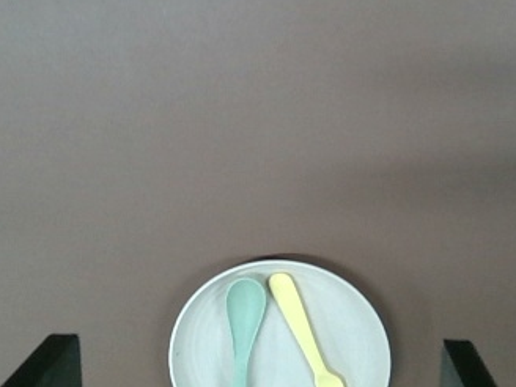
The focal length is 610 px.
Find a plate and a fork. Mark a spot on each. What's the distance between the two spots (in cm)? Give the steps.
Plate: at (359, 342), depth ≈ 56.2 cm
Fork: at (309, 348), depth ≈ 55.8 cm
Difference across the image ≈ 4.7 cm
Depth difference = 56.2 − 55.8 = 0.4 cm
Total distance = √(difference across the image² + depth difference²) = √(4.7² + 0.4²) = 4.7 cm
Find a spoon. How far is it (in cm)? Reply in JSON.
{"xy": [241, 332], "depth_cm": 55.3}
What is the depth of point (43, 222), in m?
0.554
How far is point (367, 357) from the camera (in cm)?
56.4
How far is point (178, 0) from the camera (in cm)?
51.7
